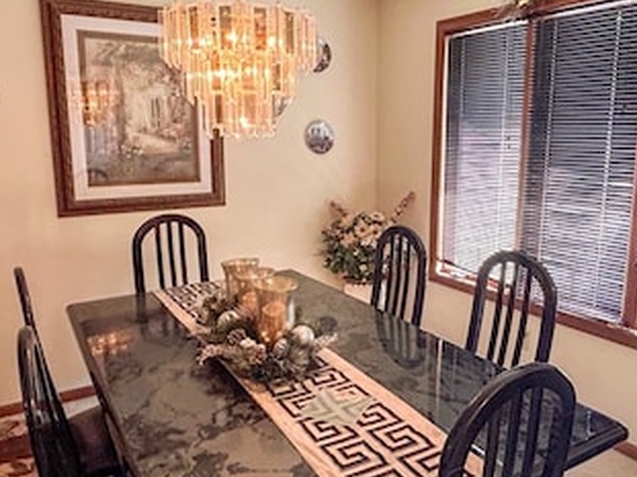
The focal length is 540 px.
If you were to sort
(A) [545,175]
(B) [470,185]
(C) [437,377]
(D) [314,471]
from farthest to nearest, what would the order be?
1. (B) [470,185]
2. (A) [545,175]
3. (C) [437,377]
4. (D) [314,471]

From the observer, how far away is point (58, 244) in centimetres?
293

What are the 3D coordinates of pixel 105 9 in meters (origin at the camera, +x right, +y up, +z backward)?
(-1.10, 1.20, -2.82)

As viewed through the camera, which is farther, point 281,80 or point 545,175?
point 545,175

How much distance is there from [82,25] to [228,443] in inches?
94.6

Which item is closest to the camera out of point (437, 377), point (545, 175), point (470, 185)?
point (437, 377)

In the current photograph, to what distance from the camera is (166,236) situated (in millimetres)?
3007

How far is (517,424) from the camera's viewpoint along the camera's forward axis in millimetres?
863

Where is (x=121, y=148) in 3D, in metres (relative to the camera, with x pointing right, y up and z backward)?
(-1.07, 0.50, -2.99)

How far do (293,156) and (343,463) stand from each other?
2.58 meters

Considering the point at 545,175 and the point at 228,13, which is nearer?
the point at 228,13

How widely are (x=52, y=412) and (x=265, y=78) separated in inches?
43.8

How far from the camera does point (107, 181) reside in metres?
2.99

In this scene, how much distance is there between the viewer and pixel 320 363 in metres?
1.70

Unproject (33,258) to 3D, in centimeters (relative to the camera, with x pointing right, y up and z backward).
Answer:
(-149, -10, -288)

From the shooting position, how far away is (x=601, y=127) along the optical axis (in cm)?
242

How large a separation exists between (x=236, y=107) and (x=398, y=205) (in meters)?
2.09

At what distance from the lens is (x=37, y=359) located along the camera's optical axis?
122 cm

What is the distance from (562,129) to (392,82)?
137cm

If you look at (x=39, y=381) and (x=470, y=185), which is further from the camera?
(x=470, y=185)

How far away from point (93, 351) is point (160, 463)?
75 centimetres

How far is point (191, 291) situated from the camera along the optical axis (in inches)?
97.3

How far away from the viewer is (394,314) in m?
2.34
